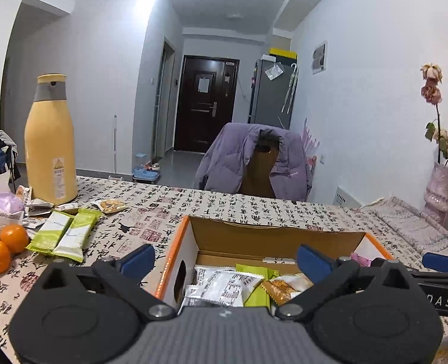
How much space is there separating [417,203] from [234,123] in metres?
1.02

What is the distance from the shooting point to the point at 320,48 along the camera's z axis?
1.89 m

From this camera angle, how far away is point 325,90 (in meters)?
1.84

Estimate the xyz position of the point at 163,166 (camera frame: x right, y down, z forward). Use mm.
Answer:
(-958, -237, 3436)

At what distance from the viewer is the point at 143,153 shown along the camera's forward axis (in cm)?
292.9

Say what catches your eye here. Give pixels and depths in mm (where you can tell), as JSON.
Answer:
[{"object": "lilac bag", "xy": [4, 207]}, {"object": "tall yellow flask", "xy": [48, 141], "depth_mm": 374}, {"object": "open cardboard box", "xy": [180, 243], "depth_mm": 272}]

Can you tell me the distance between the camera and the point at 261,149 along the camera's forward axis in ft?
3.85

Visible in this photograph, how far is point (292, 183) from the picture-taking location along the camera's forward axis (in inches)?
44.88

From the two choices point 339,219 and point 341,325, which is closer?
point 341,325

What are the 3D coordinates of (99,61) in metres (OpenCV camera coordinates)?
(-1.559, -1.528, 2.167)

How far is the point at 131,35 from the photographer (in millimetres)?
2103

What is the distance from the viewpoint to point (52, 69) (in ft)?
6.97

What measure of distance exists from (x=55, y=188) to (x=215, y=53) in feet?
14.97

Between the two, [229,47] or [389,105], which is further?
[229,47]

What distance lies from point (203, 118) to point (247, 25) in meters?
2.14

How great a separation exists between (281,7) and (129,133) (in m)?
2.72

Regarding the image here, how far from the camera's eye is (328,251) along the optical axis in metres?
0.35

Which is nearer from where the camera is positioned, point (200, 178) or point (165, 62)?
point (200, 178)
